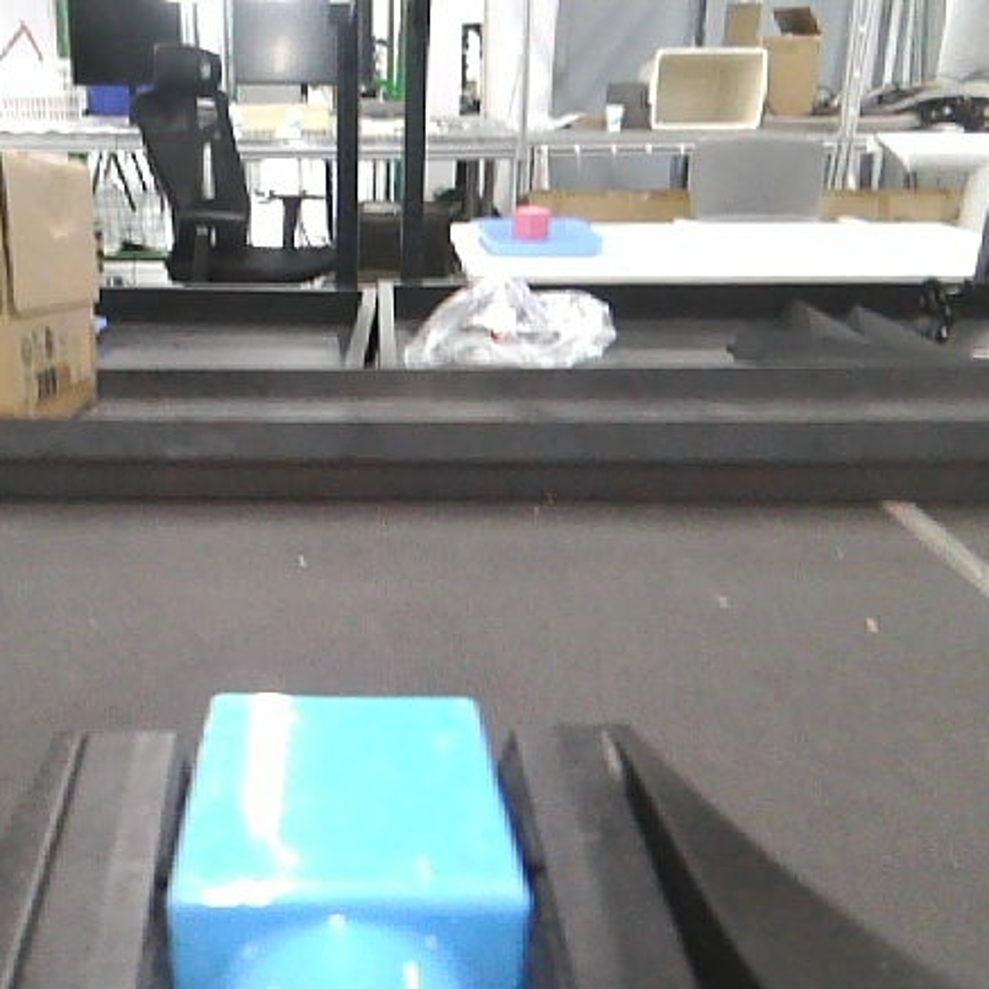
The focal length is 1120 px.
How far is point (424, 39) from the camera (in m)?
1.722
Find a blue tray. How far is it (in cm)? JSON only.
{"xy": [573, 238], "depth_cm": 218.9}
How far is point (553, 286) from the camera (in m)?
1.867
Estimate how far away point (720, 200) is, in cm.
303.1
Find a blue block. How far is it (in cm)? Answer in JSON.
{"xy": [351, 899], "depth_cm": 8.7}
